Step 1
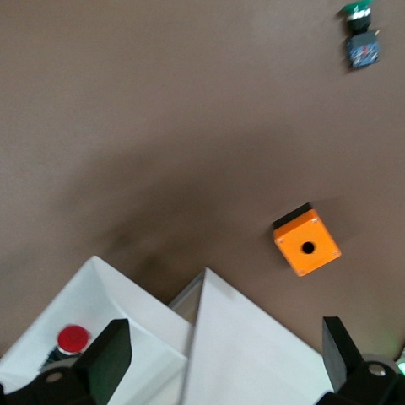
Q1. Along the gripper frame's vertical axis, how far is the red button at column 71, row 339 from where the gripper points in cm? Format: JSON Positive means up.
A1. {"up_cm": -15.1}

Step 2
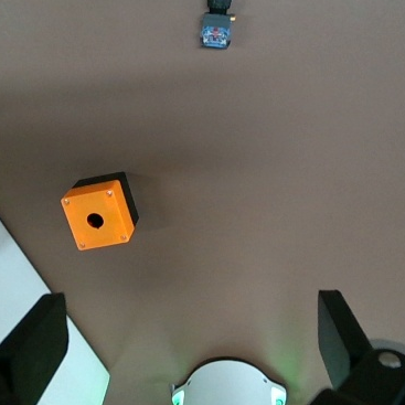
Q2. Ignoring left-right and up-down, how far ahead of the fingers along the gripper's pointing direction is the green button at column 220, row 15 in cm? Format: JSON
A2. {"answer_cm": 37.5}

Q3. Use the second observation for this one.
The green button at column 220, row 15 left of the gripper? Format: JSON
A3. {"answer": false}

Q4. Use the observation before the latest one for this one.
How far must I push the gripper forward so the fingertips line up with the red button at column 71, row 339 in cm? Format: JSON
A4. {"answer_cm": 25.2}

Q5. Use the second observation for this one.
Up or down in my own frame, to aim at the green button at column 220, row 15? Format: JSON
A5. {"answer": "up"}

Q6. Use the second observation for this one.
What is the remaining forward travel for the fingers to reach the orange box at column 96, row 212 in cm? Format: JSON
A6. {"answer_cm": 38.4}

